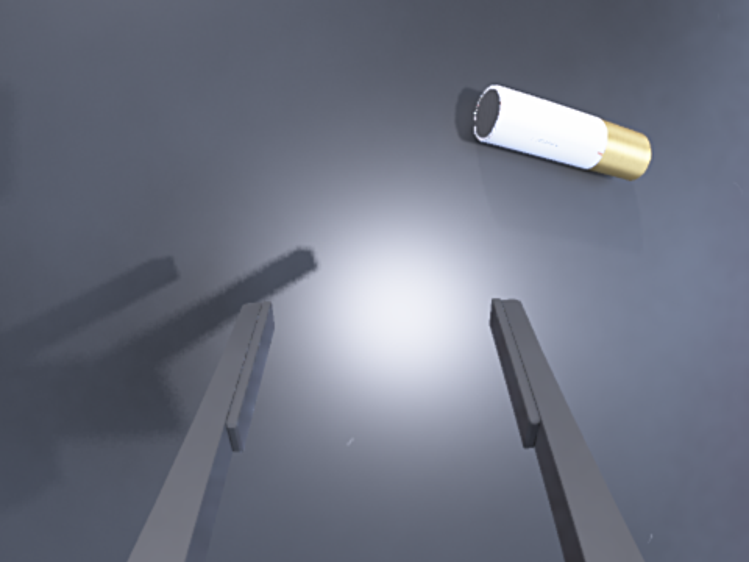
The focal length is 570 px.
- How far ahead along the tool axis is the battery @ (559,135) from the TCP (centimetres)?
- 7.6 centimetres
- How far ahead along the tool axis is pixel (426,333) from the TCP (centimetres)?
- 5.2 centimetres
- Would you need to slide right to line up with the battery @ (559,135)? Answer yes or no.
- yes
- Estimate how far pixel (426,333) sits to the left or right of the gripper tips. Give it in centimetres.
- right by 1.5 centimetres
